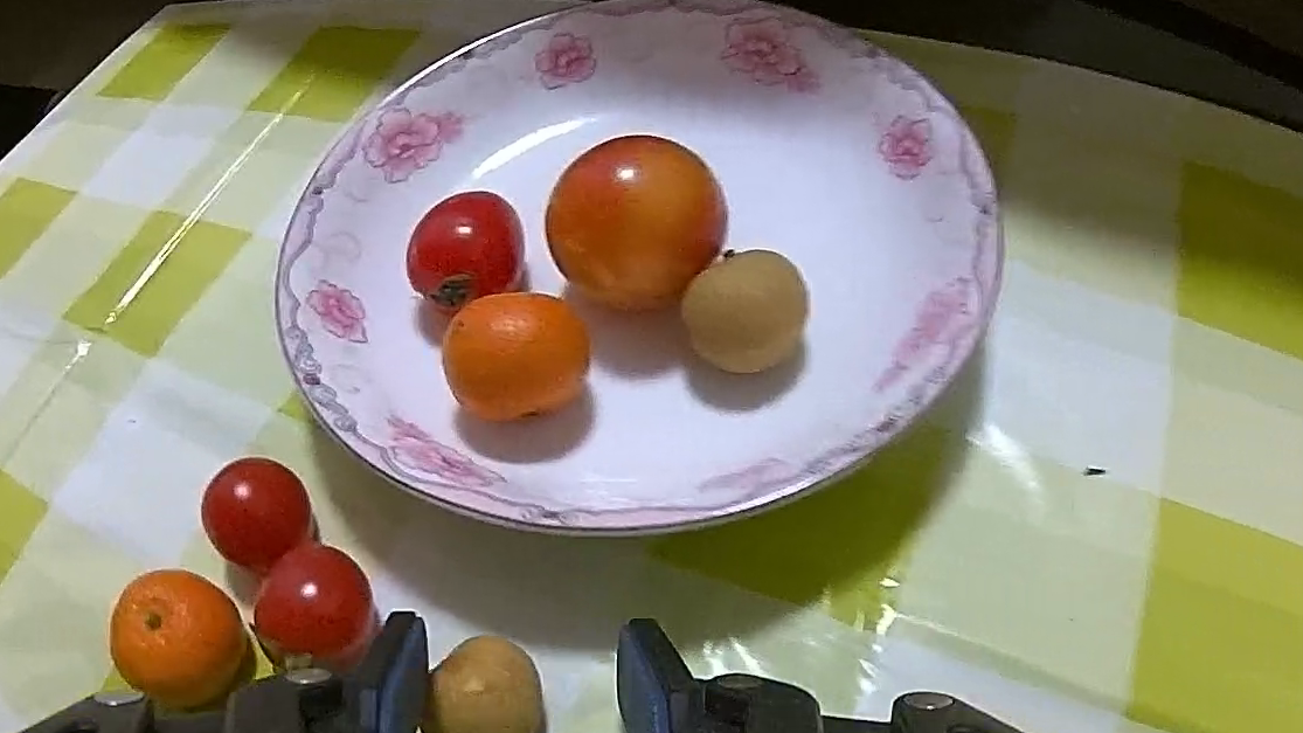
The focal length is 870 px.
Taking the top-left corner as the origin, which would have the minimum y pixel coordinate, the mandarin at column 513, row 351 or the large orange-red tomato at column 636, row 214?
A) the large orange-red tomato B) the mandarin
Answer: A
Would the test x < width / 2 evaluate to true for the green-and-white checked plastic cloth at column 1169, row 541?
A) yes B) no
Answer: B
